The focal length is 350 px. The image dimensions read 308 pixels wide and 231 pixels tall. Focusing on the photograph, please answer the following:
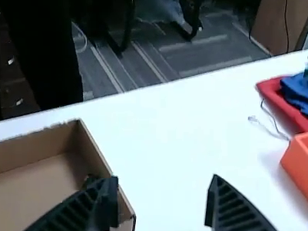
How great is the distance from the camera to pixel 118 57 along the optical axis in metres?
1.963

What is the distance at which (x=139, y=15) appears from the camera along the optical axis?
2.251 meters

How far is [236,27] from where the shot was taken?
2.353 meters

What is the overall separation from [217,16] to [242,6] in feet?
0.828

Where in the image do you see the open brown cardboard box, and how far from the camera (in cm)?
[20, 151], 42.7 cm

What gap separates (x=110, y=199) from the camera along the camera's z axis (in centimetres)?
11.9

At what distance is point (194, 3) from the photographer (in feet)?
6.493

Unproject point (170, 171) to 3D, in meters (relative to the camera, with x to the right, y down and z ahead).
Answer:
(0.023, 0.076, 0.465)

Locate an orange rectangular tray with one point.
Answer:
(305, 179)

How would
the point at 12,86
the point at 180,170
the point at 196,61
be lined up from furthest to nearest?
1. the point at 196,61
2. the point at 12,86
3. the point at 180,170

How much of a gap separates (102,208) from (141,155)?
14.19 inches

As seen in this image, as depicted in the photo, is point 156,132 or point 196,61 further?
point 196,61

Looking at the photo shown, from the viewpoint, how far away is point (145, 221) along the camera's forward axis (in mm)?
407

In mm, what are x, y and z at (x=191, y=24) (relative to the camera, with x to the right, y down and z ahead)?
(243, -587, 2288)

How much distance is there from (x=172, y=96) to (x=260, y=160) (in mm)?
173

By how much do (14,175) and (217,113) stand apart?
0.315 meters

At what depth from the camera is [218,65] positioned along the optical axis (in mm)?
2003

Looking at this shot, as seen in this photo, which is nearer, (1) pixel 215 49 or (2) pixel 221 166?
(2) pixel 221 166

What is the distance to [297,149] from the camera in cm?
46.0
